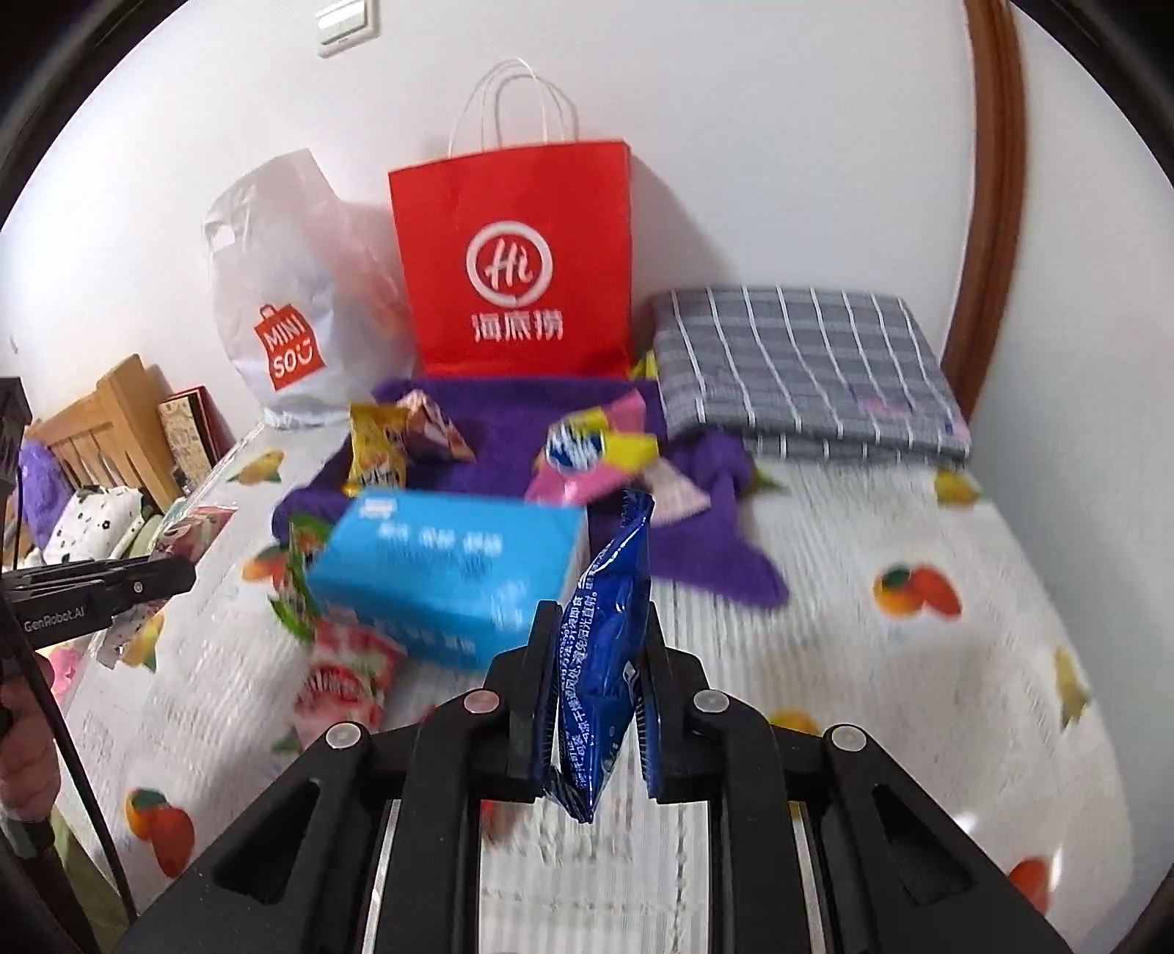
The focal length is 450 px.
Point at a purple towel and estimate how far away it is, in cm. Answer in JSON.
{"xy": [503, 419], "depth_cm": 43.9}
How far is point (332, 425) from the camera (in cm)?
46.4
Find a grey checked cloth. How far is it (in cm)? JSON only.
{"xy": [833, 376], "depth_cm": 40.9}
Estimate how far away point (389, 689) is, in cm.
22.4
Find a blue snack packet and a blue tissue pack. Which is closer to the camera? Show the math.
Blue snack packet: at (601, 637), depth ≈ 9.4 cm
Blue tissue pack: at (450, 574), depth ≈ 21.7 cm
Depths: 9.4 < 21.7
Closer to the camera: blue snack packet
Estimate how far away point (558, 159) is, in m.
0.31
